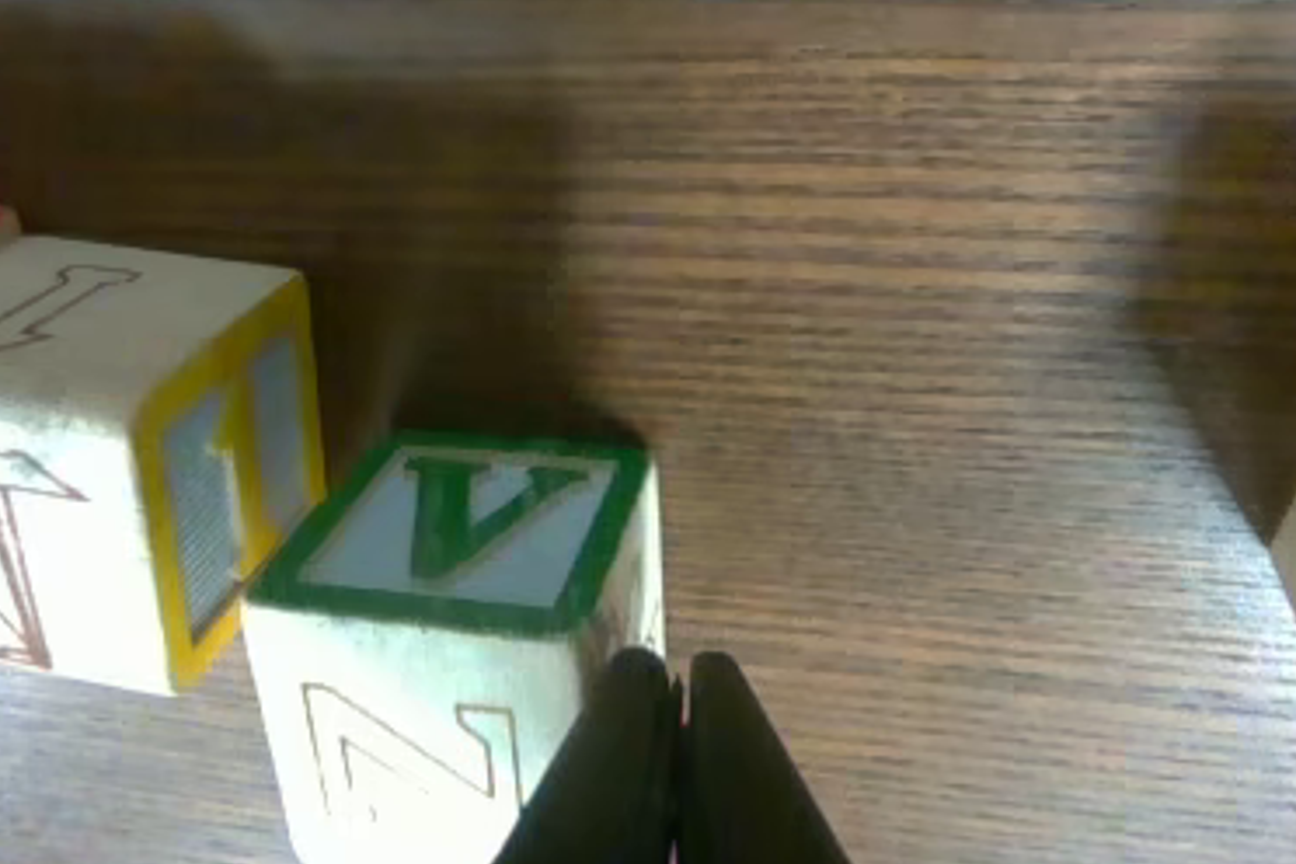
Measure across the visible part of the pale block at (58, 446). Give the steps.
Physical span ≈ 4.0 cm
Endpoints: (29, 665), (86, 240)
Span in pixels = √((86 - 29)² + (665 - 240)²) = 429 px
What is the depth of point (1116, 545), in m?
0.109
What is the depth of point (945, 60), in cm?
9.4
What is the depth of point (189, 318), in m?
0.100
